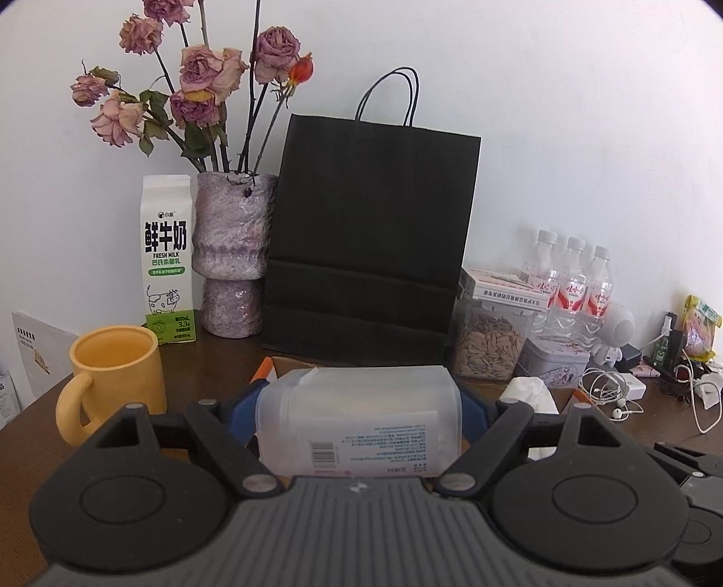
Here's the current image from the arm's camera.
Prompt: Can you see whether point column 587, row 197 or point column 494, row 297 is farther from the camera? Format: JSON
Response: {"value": "point column 587, row 197"}

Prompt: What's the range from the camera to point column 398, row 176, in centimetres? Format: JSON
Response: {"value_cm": 40.2}

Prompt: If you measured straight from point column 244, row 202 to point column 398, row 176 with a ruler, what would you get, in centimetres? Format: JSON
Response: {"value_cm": 20.2}

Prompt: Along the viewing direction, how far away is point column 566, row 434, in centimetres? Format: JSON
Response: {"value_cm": 7.3}

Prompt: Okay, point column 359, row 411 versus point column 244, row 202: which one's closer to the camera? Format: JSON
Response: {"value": "point column 359, row 411"}

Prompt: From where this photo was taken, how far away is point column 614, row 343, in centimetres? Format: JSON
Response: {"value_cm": 49.5}

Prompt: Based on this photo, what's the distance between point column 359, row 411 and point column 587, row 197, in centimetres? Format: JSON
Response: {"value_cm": 59.2}

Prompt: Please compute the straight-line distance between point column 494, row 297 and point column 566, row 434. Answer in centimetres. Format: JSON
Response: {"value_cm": 31.8}

